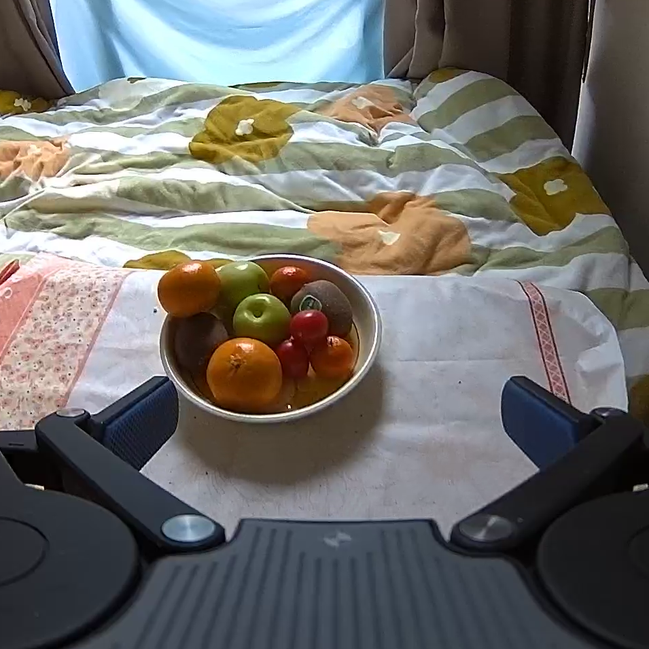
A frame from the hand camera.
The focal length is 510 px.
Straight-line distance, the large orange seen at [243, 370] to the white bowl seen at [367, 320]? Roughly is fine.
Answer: 0.13 m
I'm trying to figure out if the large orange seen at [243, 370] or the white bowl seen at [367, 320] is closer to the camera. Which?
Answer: the large orange
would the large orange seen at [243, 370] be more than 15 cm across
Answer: no
